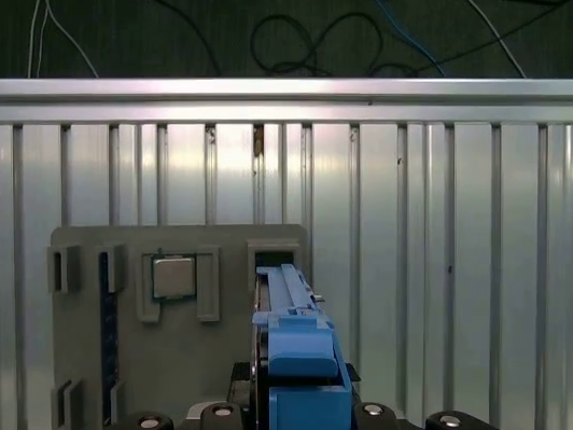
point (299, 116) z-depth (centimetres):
35.7
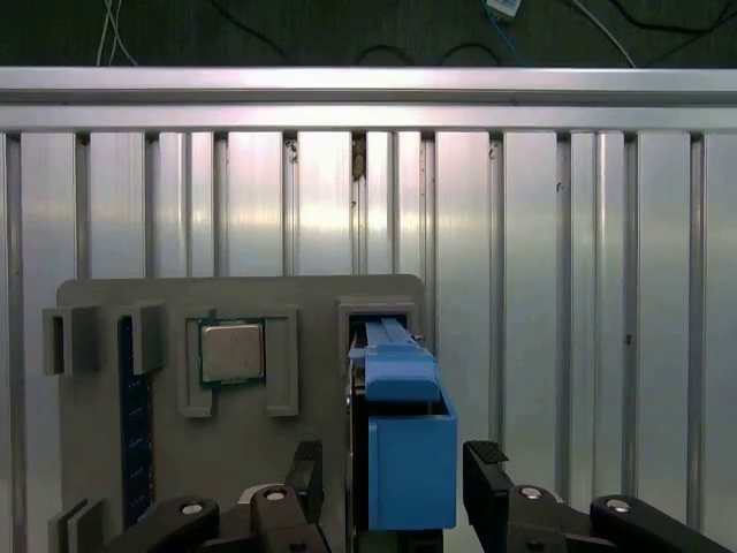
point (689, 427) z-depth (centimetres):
27.0
